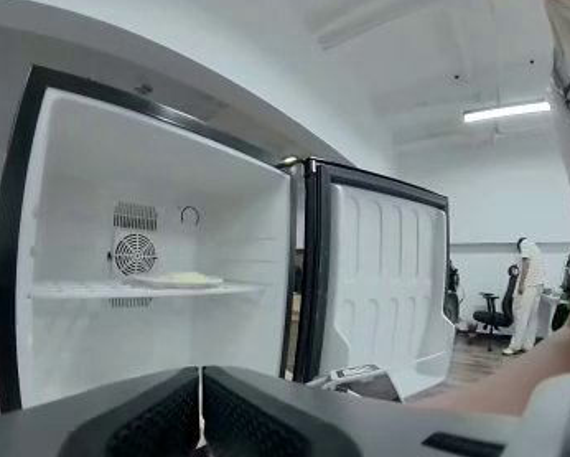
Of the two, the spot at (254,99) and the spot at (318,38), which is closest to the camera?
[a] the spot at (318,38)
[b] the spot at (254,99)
[b]
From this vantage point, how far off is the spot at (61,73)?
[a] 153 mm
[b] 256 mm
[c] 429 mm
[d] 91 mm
[a]
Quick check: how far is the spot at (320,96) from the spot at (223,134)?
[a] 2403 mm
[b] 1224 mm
[a]
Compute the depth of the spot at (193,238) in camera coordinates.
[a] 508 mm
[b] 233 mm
[a]
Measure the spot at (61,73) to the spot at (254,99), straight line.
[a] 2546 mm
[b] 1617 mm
[b]
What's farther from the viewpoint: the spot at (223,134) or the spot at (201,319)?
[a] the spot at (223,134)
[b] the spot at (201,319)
[b]
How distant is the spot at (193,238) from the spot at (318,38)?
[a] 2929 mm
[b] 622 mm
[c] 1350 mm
[a]
